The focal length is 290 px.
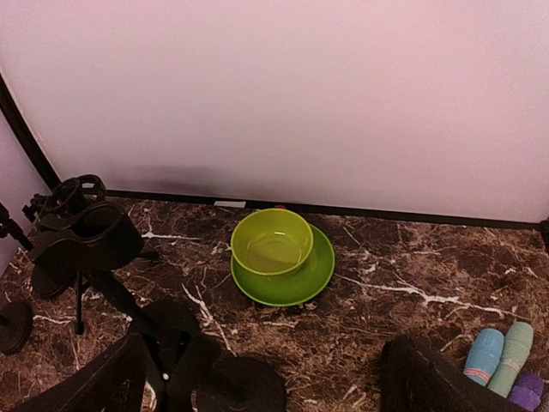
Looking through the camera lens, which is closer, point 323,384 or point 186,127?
point 323,384

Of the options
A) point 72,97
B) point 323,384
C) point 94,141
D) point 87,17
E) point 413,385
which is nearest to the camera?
point 413,385

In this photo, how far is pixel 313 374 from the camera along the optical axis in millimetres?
317

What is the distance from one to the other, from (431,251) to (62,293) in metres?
0.637

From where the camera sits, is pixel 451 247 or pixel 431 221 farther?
pixel 431 221

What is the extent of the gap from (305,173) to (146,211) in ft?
1.025

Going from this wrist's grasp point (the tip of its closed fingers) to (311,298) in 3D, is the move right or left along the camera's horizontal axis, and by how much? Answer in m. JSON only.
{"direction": "right", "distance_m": 0.062}

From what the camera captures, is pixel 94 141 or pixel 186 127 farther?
pixel 94 141

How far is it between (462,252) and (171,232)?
49.8cm

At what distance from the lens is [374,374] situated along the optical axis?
1.005 ft

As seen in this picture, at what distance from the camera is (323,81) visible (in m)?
0.361

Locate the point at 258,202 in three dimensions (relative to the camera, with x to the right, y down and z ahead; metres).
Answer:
(-0.014, -0.007, 0.541)

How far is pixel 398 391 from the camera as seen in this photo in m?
0.083

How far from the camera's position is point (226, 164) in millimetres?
503

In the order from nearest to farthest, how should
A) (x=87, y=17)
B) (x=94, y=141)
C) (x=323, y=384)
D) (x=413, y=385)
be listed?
(x=413, y=385) → (x=323, y=384) → (x=87, y=17) → (x=94, y=141)

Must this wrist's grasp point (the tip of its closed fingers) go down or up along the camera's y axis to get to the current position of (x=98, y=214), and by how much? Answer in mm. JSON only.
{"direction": "up", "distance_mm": 46}

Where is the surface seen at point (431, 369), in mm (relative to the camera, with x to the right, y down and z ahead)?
(47, 46, 66)

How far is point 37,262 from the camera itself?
182 mm

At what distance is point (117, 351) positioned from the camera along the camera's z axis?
0.254 ft

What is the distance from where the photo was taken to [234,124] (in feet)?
1.445

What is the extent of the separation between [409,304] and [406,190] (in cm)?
19.2

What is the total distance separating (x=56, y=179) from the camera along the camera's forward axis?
646mm

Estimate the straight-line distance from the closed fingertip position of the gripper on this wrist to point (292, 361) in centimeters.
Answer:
28.0

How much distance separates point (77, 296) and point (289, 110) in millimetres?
430

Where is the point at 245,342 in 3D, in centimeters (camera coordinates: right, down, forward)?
(-2.7, 17.7, 35.7)

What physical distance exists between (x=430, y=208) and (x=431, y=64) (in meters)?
0.260

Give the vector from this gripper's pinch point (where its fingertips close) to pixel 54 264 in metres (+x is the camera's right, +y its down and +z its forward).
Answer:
(-0.175, -0.004, 0.102)
